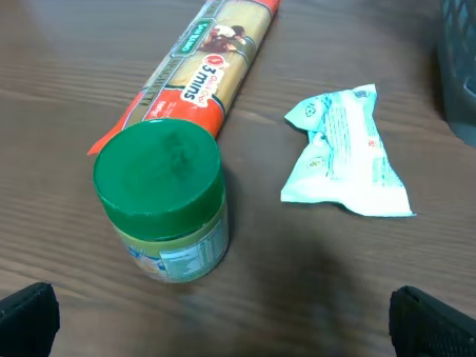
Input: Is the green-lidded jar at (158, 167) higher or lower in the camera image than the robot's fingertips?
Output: Higher
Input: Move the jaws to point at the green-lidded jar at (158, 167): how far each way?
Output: 3.1 cm left, 0.3 cm up
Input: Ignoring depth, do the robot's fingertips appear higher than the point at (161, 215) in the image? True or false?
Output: False
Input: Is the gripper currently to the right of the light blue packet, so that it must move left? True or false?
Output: False
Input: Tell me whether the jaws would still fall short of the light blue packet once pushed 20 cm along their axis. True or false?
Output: False
